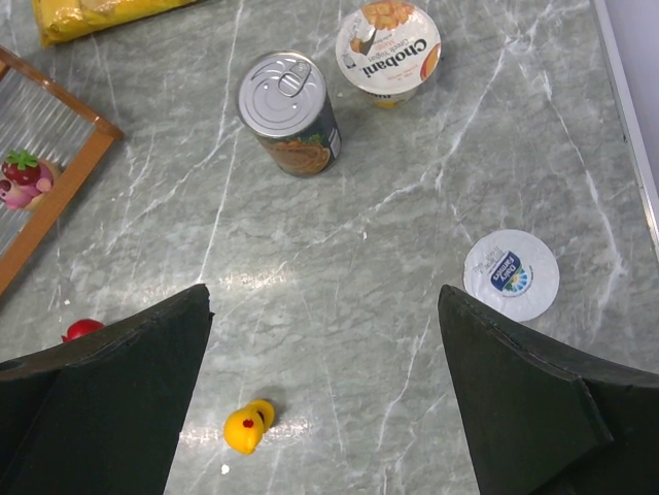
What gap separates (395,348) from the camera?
0.39m

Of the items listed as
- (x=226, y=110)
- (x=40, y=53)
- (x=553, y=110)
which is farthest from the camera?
(x=40, y=53)

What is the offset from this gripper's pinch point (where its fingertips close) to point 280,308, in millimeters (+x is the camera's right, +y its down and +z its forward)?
(-52, 45, 255)

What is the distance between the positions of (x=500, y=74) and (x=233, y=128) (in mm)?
285

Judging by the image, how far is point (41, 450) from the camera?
0.07m

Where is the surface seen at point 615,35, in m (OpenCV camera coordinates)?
(0.288, -0.217, 0.414)

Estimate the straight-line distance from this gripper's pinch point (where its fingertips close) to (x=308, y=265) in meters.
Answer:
0.26

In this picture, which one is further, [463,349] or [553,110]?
[553,110]

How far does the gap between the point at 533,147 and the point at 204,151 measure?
0.34m

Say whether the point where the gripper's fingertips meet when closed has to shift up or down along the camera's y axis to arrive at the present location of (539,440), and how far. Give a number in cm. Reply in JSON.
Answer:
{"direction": "down", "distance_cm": 1.8}

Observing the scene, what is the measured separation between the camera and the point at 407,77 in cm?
36.4

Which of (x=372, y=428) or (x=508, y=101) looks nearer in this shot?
(x=372, y=428)

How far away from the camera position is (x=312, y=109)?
12.39 inches

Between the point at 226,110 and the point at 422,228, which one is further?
the point at 226,110

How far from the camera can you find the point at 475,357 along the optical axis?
4.29 inches

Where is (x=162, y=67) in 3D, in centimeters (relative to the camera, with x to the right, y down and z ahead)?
(-20.1, -20.4, 45.9)

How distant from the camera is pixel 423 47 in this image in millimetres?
366

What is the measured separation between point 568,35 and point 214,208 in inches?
15.95

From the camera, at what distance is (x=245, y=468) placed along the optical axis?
387 millimetres

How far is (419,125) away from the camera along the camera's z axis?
1.352 ft

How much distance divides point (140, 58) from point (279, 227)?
26.5cm

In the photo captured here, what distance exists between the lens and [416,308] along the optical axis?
0.39 metres

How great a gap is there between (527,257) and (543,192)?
102 mm

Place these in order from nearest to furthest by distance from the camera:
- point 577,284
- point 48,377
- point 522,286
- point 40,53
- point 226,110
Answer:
1. point 48,377
2. point 522,286
3. point 577,284
4. point 226,110
5. point 40,53

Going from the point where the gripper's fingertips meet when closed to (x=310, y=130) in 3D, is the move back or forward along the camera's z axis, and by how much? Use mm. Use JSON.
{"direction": "forward", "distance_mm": 170}

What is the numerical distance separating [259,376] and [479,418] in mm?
324

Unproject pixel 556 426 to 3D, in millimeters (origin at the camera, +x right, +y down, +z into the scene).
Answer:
(38, 31, 69)
